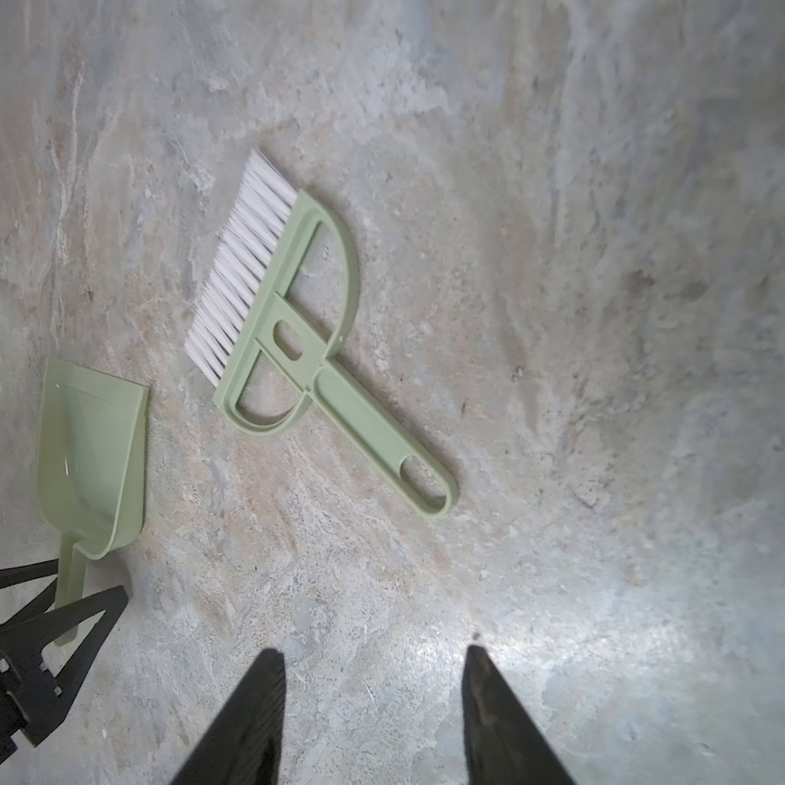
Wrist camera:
**Question:** The pale green dustpan at column 89, row 483 is how far from the camera? Answer in cm.
**Answer:** 34.6

**Question:** From the wrist camera view, how far is the pale green brush at column 277, row 219 from the fingertips? Answer in cm.
**Answer:** 17.9

**Question:** Which side would I find the pale green dustpan at column 89, row 483 on relative to my fingers, left or right?
**Answer:** left

